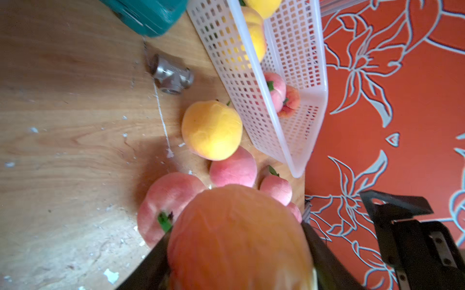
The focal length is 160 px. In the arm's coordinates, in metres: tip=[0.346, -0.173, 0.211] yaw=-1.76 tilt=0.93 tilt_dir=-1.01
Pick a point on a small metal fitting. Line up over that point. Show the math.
Small metal fitting: pixel (175, 77)
Going straight down, the gripper lands at: (235, 232)
Error right in the picture: about 0.025 m, after correcting for the viewing angle (in raw pixels, the point is left of the landing spot)
Error up in the picture: about 0.148 m
Picture right, in the arm's axes = (cos(yaw), sin(yaw)) = (cos(-1.76), sin(-1.76)) = (-0.188, -0.982)
Picture up, in the arm's axes = (-sin(yaw), cos(yaw)) = (0.982, -0.188)
Move = error right * picture right + error up * picture up = 0.025 * (-0.188, -0.982) + 0.148 * (0.982, -0.188) = (0.141, -0.052) m
Goal = tip + move = (0.346, -0.173) + (0.141, -0.052) = (0.487, -0.225) m
Distance to move = sqrt(0.141^2 + (-0.052)^2) = 0.150 m
Lined up to begin with (within 0.02 m)? 0.150 >= 0.02, so no
